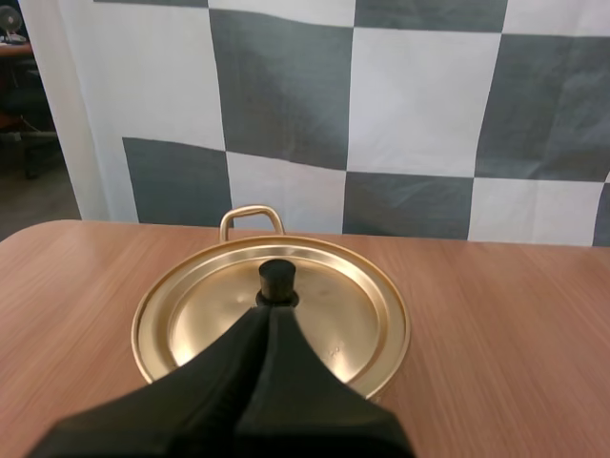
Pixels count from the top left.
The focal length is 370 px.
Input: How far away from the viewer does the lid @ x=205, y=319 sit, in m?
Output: 0.237m
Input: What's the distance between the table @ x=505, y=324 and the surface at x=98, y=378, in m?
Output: 0.336m
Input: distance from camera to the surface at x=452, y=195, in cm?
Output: 45.0cm
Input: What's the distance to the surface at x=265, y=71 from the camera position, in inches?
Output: 16.4in
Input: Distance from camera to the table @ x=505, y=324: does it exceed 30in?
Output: nope
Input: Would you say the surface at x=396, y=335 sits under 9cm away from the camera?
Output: nope
